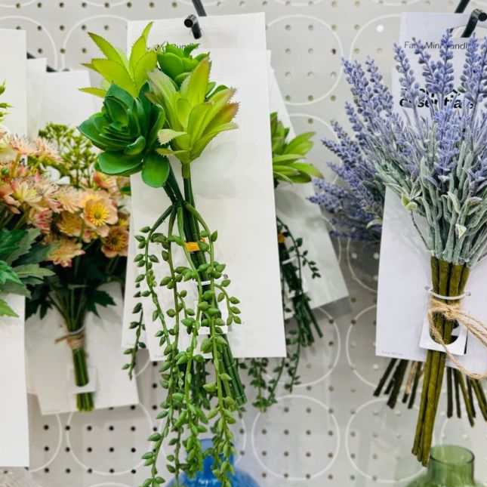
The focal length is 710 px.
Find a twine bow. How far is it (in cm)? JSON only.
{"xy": [482, 337], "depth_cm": 44.8}
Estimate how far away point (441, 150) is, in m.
0.406
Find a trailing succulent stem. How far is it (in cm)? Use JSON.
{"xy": [189, 342], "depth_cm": 46.2}
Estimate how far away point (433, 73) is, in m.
0.403
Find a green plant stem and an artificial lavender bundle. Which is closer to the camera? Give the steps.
Green plant stem: at (436, 359), depth ~ 46.0 cm
Artificial lavender bundle: at (470, 167), depth ~ 40.6 cm
Depths: 40.6 < 46.0
Closer: artificial lavender bundle
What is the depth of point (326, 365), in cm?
56.9
